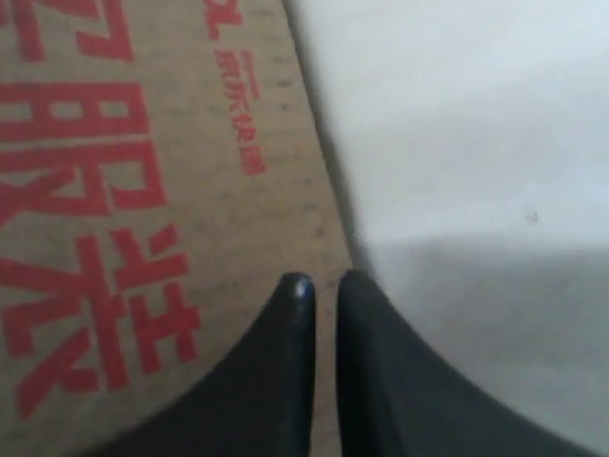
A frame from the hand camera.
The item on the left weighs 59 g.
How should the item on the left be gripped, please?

Gently, without crushing it.

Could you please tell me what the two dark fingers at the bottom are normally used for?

Grasping and holding objects.

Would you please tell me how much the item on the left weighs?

59 g.

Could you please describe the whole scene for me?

A brown cardboard package with large red Chinese characters fills the left side of the view, resting beside a pale, whitish surface. Two dark gripper fingers reach in from the bottom, and the picture is somewhat blurry.

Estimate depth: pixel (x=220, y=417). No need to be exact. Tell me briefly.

Pixel (x=220, y=417) is at a depth of 7 cm.

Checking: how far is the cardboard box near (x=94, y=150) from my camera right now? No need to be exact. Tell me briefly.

Looking through the camera, the cardboard box near (x=94, y=150) is about 11 cm away.

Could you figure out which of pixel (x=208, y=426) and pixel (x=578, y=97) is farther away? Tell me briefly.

Measured from the camera, the farther of pixel (x=208, y=426) and pixel (x=578, y=97) is pixel (x=578, y=97).

